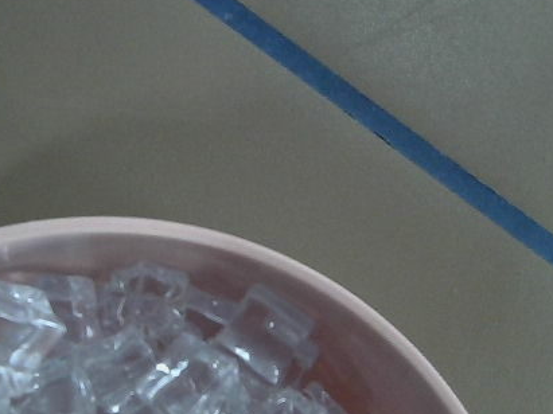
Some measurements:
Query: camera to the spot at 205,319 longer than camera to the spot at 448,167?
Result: no
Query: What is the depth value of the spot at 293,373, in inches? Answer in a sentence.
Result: The distance from the camera to the spot at 293,373 comes out to 7.2 inches.
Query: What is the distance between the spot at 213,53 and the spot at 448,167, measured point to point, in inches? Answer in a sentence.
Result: As the crow flies, the spot at 213,53 to the spot at 448,167 is 4.1 inches.
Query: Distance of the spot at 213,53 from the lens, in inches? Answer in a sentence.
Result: In camera coordinates, the spot at 213,53 has a depth of 9.6 inches.
